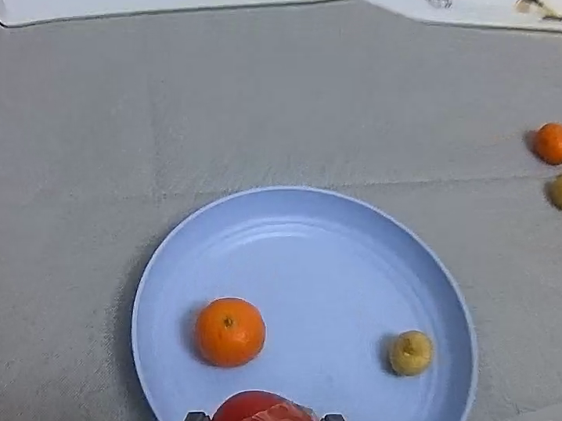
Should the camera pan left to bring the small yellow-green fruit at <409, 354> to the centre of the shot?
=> no
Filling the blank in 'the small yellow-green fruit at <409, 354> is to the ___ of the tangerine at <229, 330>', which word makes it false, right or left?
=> left
